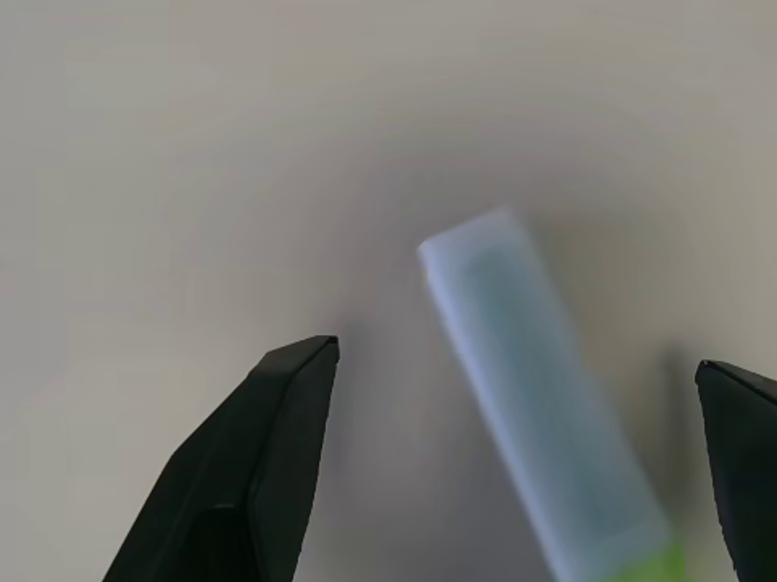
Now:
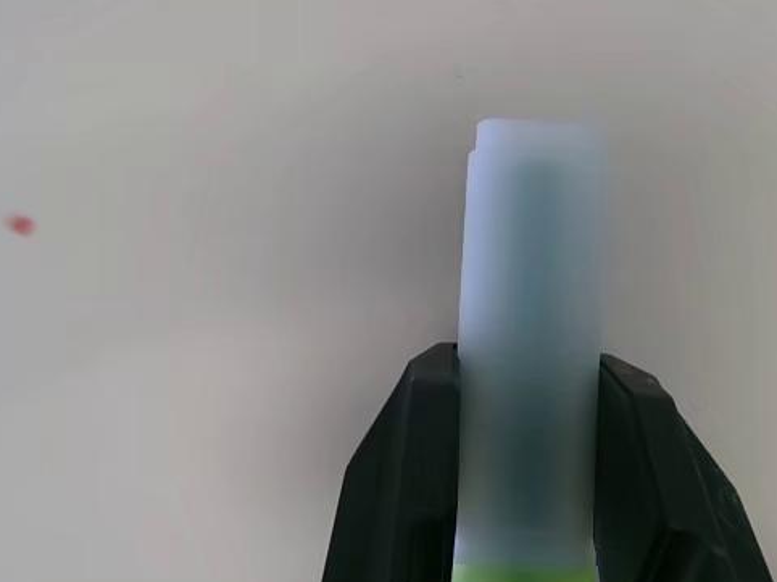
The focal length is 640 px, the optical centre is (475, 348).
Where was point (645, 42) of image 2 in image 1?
[593, 171]
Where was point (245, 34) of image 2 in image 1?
[234, 122]
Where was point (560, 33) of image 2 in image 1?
[519, 154]
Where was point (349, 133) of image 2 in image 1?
[320, 222]
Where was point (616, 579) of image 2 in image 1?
on the gripper
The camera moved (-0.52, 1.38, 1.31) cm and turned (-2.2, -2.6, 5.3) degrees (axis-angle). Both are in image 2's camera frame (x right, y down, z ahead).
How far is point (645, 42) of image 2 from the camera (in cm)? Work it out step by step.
Same point in image 1: (593, 171)
Lens distortion: small
Corrected for the turn = (593, 171) rotated by (2.2, 2.6, -5.3) degrees = (606, 131)
Parallax in y = 131 - 42 = 89 px
Pixels from centre = 131 - 348 = -217 px
Depth = (focal length * move down - pixels from centre * move ahead) / parallax = (640 * 1.38 - (-217) * 1.31) / 89 = (883.2 - (-284.27)) / 89 = 1167.47 / 89 = 13.1 cm
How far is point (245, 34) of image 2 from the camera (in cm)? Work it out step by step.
Same point in image 1: (234, 122)
Lens distortion: small
Corrected for the turn = (234, 122) rotated by (2.2, 2.6, -5.3) degrees = (243, 120)
Parallax in y = 120 - 34 = 86 px
Pixels from centre = 120 - 348 = -228 px
Depth = (focal length * move down - pixels from centre * move ahead) / parallax = (640 * 1.38 - (-228) * 1.31) / 86 = (883.2 - (-298.68)) / 86 = 1181.88 / 86 = 13.7 cm
